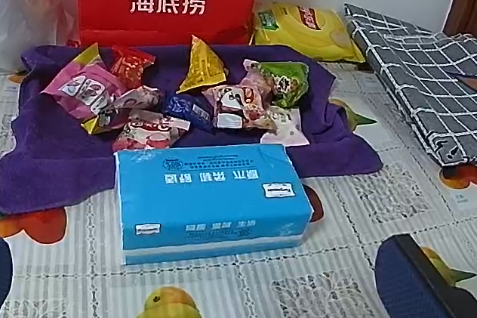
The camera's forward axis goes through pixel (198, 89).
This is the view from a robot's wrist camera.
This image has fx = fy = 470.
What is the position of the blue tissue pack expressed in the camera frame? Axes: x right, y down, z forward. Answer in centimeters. -0.2, 7.3, 36.0
